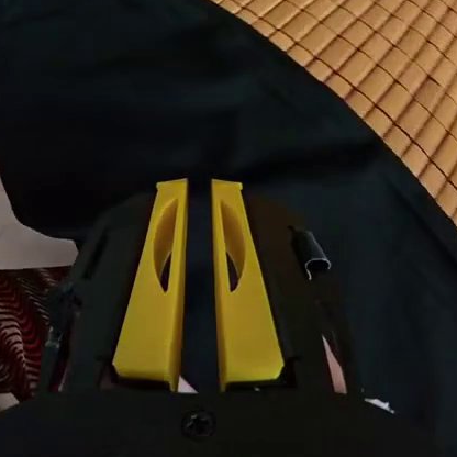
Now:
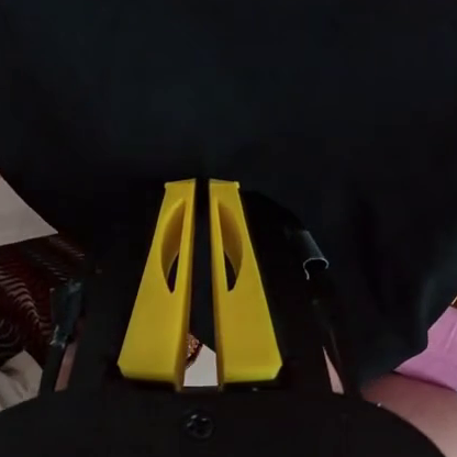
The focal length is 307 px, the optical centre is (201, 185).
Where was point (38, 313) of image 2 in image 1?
[26, 357]
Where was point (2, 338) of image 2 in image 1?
out of view
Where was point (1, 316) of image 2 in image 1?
out of view
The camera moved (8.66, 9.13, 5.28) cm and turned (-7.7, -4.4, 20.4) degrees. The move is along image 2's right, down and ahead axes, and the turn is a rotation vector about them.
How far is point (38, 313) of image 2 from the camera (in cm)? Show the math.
Same point in image 1: (26, 357)
Lens distortion: too large to triangulate
Depth ≈ 35.2 cm
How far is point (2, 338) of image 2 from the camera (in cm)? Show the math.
Same point in image 1: out of view, so can't triangulate
Depth ≈ 30.6 cm
